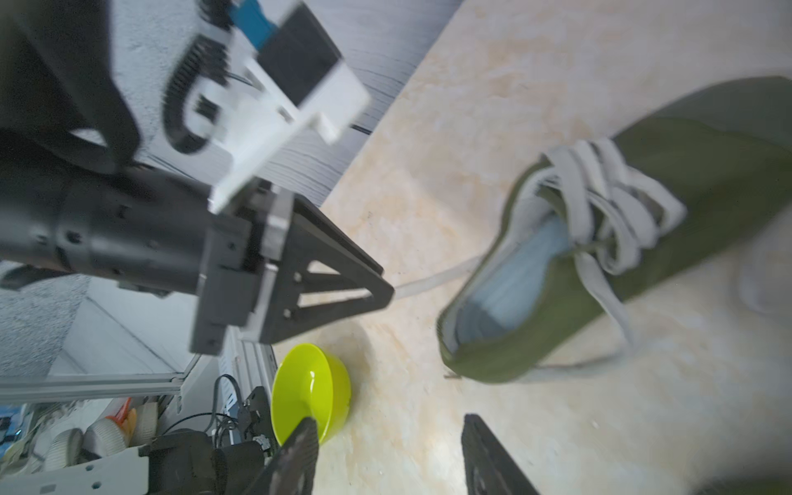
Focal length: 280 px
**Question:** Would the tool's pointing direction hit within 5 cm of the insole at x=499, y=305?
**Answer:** nope

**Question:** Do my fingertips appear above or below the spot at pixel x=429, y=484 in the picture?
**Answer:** above

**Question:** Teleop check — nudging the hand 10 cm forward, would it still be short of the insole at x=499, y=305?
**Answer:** yep

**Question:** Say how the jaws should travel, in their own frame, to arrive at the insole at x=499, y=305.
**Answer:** 8.8 cm right; 4.6 cm down; 12.8 cm forward

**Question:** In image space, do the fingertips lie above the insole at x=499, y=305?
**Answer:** nope

